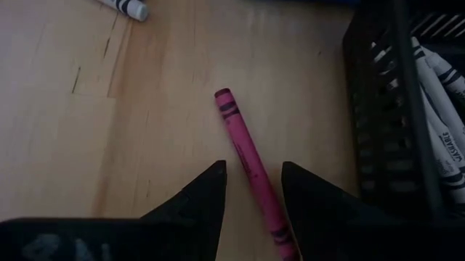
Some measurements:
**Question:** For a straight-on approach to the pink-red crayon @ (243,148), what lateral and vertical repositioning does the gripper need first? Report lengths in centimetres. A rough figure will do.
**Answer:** left 1; up 1

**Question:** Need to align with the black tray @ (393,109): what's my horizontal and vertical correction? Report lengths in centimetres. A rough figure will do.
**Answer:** right 5; up 3

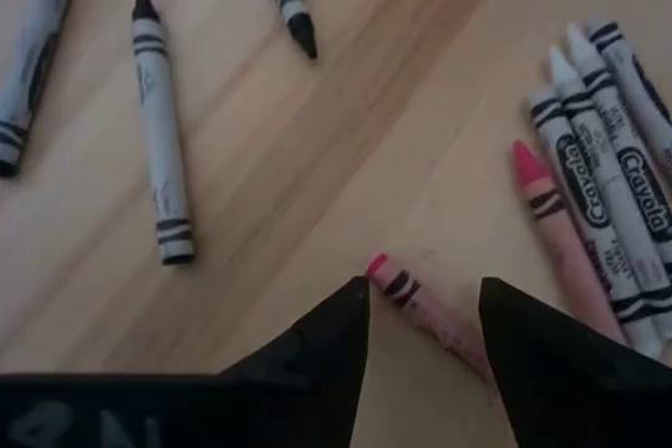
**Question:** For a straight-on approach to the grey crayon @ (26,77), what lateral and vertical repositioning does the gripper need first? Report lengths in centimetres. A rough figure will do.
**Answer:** left 12; up 6

